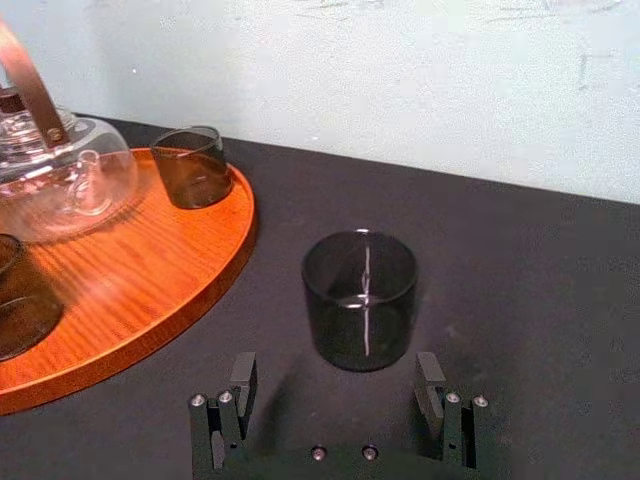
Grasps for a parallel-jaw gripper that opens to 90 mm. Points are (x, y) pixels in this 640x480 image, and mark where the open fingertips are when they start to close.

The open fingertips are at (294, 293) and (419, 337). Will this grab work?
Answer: Yes

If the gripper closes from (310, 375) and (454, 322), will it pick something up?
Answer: No

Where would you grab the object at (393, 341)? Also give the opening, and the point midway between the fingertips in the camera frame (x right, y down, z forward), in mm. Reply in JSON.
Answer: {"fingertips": [[288, 300], [432, 300]], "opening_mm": 87, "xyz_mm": [22, 33, 239]}

